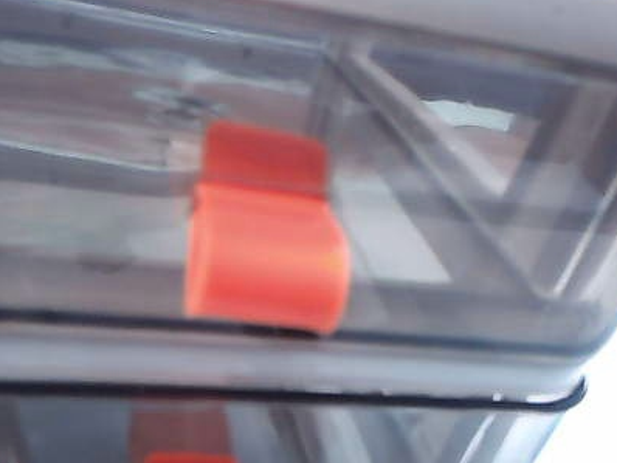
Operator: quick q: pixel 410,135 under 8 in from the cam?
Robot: yes
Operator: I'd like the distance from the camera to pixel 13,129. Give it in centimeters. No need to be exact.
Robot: approximately 8 cm
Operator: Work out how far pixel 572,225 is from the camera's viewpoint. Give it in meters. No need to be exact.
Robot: approximately 0.10 m
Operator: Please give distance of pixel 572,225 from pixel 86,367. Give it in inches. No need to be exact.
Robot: approximately 3 in
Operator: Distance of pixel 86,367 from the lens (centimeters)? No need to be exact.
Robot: approximately 9 cm
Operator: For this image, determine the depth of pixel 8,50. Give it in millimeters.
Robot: approximately 72 mm
